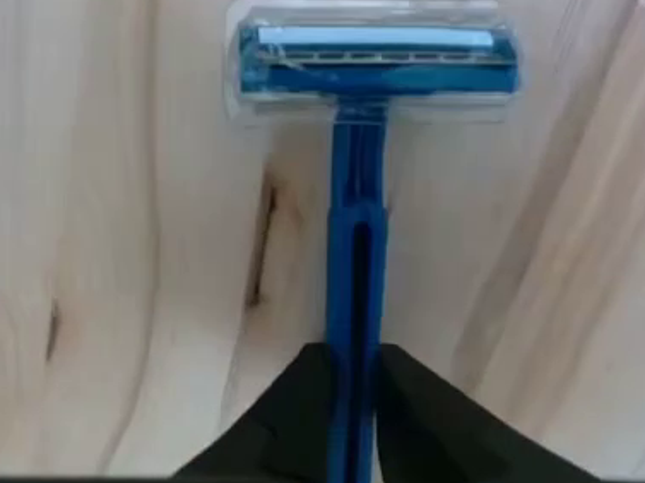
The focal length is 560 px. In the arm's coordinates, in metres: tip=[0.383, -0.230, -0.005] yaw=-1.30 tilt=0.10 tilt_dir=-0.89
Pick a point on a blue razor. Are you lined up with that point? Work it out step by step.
Blue razor: at (355, 218)
Where the gripper would land: (348, 353)
Error right in the image: about -0.001 m
Error up in the image: about 0.030 m
Image right, in the arm's axes = (cos(yaw), sin(yaw)) = (cos(-1.30), sin(-1.30)) = (0.267, -0.964)
Image up, in the arm's axes = (-sin(yaw), cos(yaw)) = (0.964, 0.267)
Move = error right * image right + error up * image up = -0.001 * (0.267, -0.964) + 0.030 * (0.964, 0.267) = (0.029, 0.009) m
New position = tip + move = (0.383, -0.230) + (0.029, 0.009) = (0.412, -0.221) m
Length of the move = sqrt(0.029^2 + 0.009^2) = 0.030 m
Lined up (within 0.02 m)? 0.030 >= 0.02, so no
